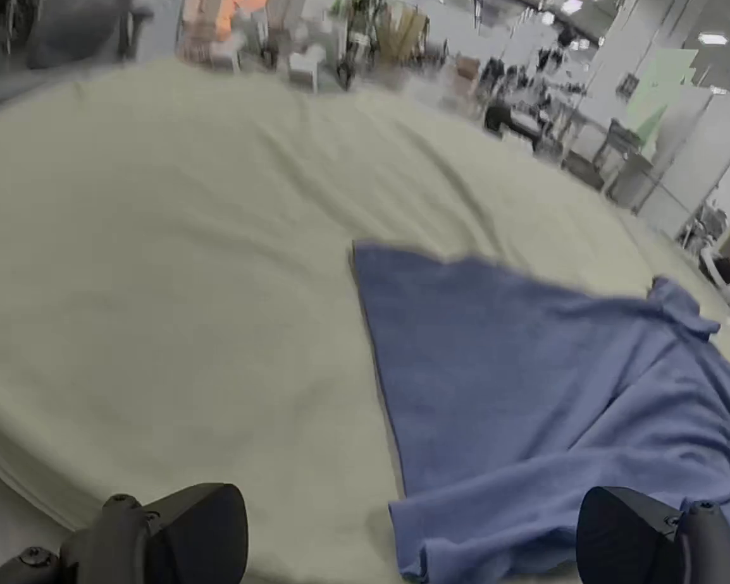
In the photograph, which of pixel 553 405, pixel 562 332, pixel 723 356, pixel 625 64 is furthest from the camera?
pixel 625 64

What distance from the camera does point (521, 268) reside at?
35.9 cm

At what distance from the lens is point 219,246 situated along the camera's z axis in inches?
9.87

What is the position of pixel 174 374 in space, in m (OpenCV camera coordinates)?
(-0.101, 0.041, 0.170)

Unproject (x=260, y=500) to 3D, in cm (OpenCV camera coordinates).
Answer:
(-4.9, 9.0, 13.7)

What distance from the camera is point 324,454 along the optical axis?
161 millimetres

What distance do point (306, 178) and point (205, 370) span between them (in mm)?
248

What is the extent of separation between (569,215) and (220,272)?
0.61m

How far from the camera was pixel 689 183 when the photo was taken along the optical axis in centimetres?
218.8

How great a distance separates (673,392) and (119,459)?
435 mm

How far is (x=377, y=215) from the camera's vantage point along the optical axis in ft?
1.14

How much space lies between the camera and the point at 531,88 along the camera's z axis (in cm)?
341.2

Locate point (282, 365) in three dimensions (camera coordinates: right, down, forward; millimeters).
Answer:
(-46, 40, 194)

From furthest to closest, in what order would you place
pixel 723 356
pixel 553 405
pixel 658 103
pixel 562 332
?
pixel 658 103 > pixel 723 356 > pixel 562 332 > pixel 553 405

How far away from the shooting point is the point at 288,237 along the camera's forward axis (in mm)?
281

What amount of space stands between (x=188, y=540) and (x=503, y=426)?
0.19m

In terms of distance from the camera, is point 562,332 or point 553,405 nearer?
point 553,405

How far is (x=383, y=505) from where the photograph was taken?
14.9cm

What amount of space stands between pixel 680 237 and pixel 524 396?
125.35 inches

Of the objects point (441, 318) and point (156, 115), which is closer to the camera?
point (441, 318)

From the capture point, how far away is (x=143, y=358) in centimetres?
17.0

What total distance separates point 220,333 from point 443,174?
415 mm

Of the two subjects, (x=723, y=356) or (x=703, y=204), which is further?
(x=703, y=204)
